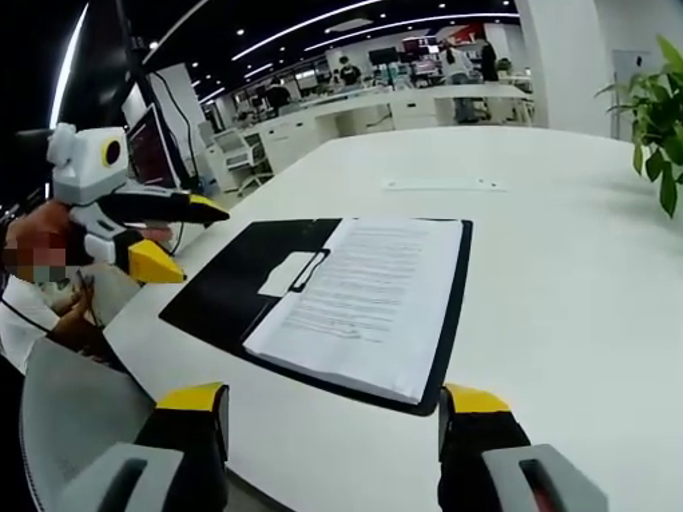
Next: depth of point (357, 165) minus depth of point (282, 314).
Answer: 18 inches.
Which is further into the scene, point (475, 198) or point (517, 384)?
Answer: Point (475, 198).
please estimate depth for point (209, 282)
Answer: 19 inches.
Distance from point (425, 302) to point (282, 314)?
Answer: 7 inches.
